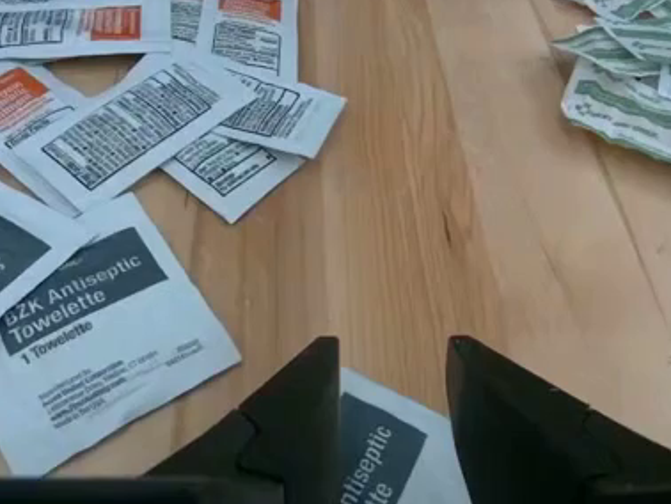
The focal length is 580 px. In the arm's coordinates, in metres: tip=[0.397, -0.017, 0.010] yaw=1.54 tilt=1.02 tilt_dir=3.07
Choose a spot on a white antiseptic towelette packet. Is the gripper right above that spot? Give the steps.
White antiseptic towelette packet: pixel (110, 341)
Where the gripper would land: (385, 409)
Offset right in the picture ~ -0.060 m
Offset up in the picture ~ 0.011 m
Picture right, in the arm's axes = (cos(yaw), sin(yaw)) = (cos(1.54), sin(1.54)) = (0.031, 1.000)
Picture up, in the arm's axes = (-sin(yaw), cos(yaw)) = (-1.000, 0.031)
Move = offset right * picture right + offset up * picture up = -0.060 * (0.031, 1.000) + 0.011 * (-1.000, 0.031) = (-0.013, -0.060) m
New position = tip + move = (0.397, -0.017) + (-0.013, -0.060) = (0.384, -0.077) m
Distance to move = sqrt((-0.013)**2 + (-0.060)**2) = 0.061 m
Lined up (within 0.02 m)? 0.061 >= 0.02, so no
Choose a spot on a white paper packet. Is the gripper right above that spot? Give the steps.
White paper packet: pixel (247, 23)
Where the gripper would land: (385, 409)
Offset right in the picture ~ -0.043 m
Offset up in the picture ~ 0.133 m
Picture right, in the arm's axes = (cos(yaw), sin(yaw)) = (cos(1.54), sin(1.54)) = (0.031, 1.000)
Picture up, in the arm's axes = (-sin(yaw), cos(yaw)) = (-1.000, 0.031)
Move = offset right * picture right + offset up * picture up = -0.043 * (0.031, 1.000) + 0.133 * (-1.000, 0.031) = (-0.134, -0.039) m
New position = tip + move = (0.397, -0.017) + (-0.134, -0.039) = (0.263, -0.056) m
Distance to move = sqrt((-0.134)**2 + (-0.039)**2) = 0.140 m
Lined up (within 0.02 m)? 0.140 >= 0.02, so no
